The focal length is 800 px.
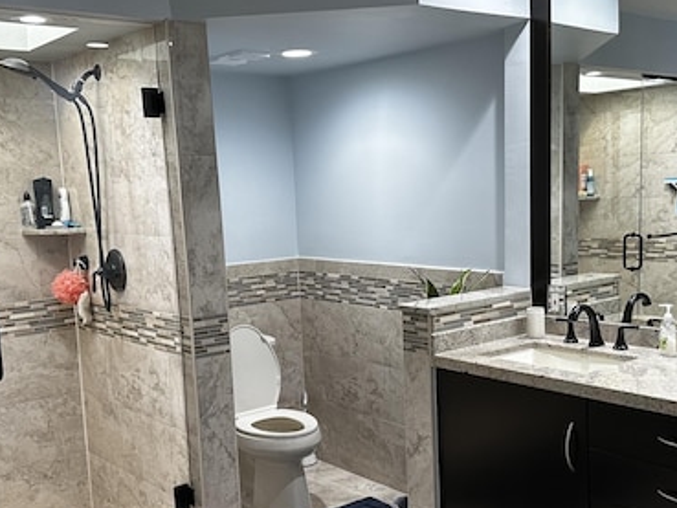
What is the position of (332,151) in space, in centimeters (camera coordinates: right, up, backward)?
(-2, 53, -416)

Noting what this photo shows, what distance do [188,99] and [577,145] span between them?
1431 millimetres

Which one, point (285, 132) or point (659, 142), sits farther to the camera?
point (285, 132)

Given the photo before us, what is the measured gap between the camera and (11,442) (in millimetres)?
3549

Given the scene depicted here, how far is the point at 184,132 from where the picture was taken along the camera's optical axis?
9.43ft

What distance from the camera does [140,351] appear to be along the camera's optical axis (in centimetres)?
327

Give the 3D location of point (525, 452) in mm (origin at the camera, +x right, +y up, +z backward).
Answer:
(606, -641, -2517)

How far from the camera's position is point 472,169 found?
11.3 feet

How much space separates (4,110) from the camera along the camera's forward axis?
3.42 meters

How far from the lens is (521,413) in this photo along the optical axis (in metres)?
2.52

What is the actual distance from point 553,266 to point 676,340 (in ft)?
1.94

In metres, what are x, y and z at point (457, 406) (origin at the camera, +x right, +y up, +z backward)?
(0.42, -0.53, -2.74)

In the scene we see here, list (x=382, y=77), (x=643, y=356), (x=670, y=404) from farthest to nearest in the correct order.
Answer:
(x=382, y=77) > (x=643, y=356) > (x=670, y=404)

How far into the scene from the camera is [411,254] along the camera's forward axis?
149 inches

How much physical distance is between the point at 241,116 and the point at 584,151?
1.92 m

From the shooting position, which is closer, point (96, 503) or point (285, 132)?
point (96, 503)

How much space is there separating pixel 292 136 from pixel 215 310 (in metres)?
1.69

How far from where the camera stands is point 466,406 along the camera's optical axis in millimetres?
2700

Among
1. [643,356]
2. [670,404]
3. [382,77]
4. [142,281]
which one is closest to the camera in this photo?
[670,404]

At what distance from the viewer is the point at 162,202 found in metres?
2.99

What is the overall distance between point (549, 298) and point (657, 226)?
526 mm

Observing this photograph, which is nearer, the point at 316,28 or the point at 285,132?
the point at 316,28

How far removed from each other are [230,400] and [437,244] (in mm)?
1214
